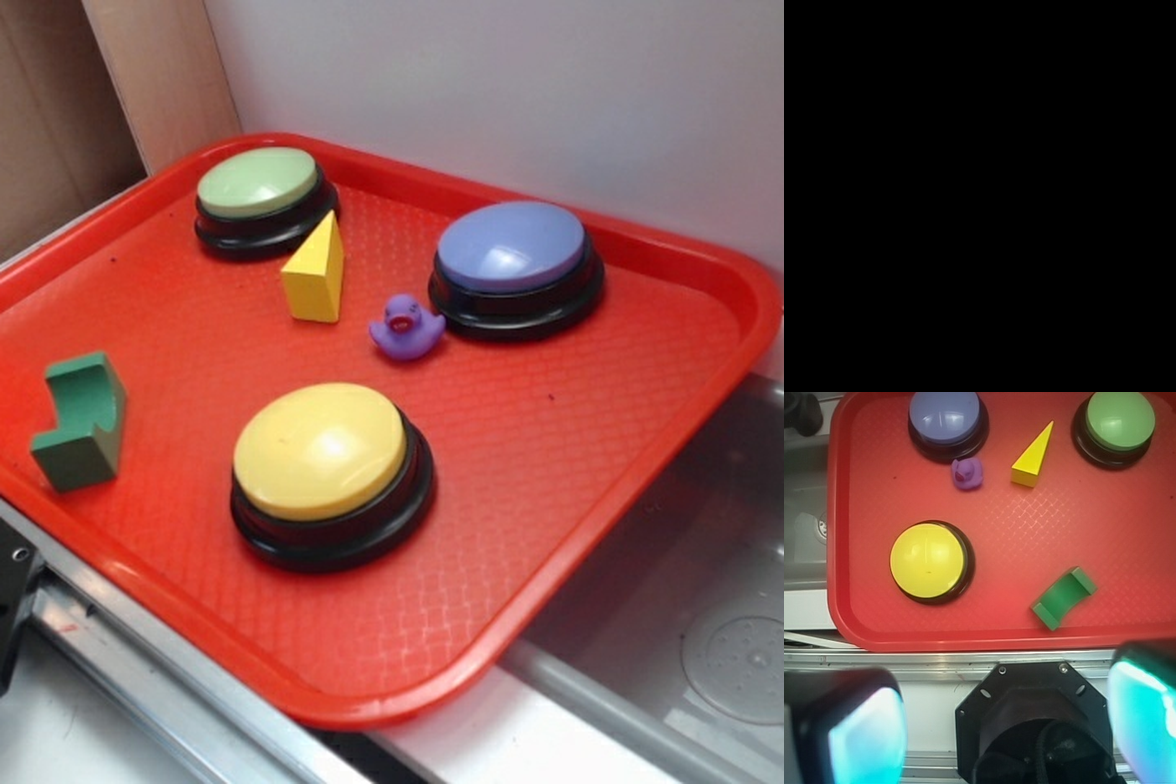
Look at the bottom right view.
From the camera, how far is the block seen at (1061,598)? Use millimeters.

Somewhere near 279 mm.

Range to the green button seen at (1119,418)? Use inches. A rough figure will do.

Close to 11 in.

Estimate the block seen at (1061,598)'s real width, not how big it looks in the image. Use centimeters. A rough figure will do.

My estimate is 3 cm.

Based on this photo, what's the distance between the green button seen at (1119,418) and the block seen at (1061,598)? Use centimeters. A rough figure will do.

It comes to 19 cm.

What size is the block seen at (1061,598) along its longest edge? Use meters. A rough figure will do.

close to 0.06 m

